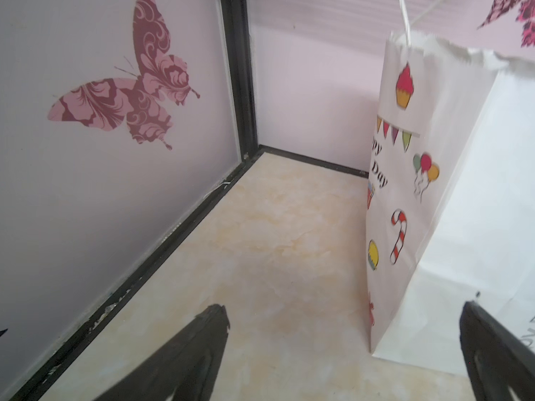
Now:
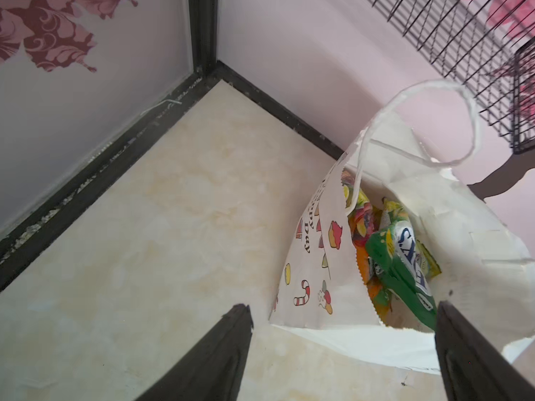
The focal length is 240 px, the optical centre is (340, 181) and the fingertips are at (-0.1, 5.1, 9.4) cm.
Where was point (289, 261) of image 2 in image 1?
[370, 237]
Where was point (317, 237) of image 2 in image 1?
[389, 139]
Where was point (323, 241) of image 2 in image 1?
[396, 124]
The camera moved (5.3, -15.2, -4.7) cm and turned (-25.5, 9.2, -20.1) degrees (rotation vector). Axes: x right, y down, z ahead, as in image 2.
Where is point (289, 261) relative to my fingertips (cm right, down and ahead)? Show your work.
In image 1: (370, 237)
Lens distortion: small
Without the rotation = (370, 237) rotated by (25.5, -9.2, 20.1) degrees = (329, 130)
Disparity in y = 130 - 261 = -131 px
Pixels from centre = 130 - 181 = -51 px
Depth = (focal length * move down - pixels from centre * move ahead) / disparity = (240 * (-15.2) - (-51) * (-4.7)) / (-131) = (-3648 - 239.7) / (-131) = -3887.7 / (-131) = 29.7 cm
Right of the camera ≈ -6.3 cm
Down from the camera ≈ 9.3 cm
Offset = (right, down, depth) - fingertips = (-6.3, 9.3, 29.7) - (-0.1, 5.1, 9.4) = (-6.2, 4.2, 20.3) cm
Would closing now pinch that exact spot? no
